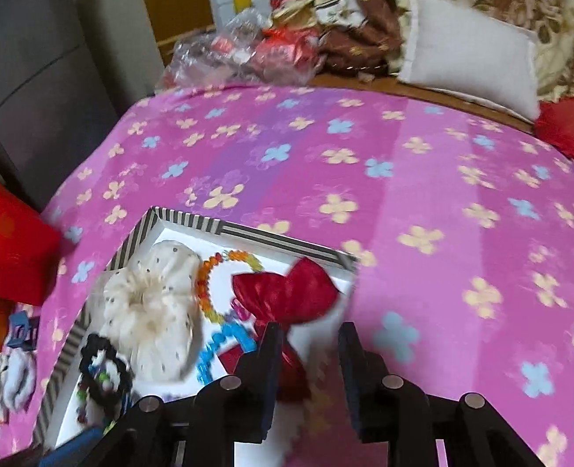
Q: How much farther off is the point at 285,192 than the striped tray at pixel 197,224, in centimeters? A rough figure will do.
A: About 5 cm.
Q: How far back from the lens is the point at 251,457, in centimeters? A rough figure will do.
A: About 14 cm.
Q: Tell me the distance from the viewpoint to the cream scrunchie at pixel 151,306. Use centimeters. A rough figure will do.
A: About 20 cm.
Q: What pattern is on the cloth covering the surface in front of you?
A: It has small flowers scattered all over it.
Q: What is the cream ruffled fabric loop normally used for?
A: Tying back hair
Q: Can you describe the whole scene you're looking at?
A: A white container with a striped rim sits on a pink and purple cloth printed with yellow and blue flowers, holding a cream scrunchie, a dark red fabric bow, colourful beaded loops and other small accessories. My black gripper fingers reach in from the bottom of the view. Behind the cloth there are clear plastic bags, bundled fabric and a white cushion.
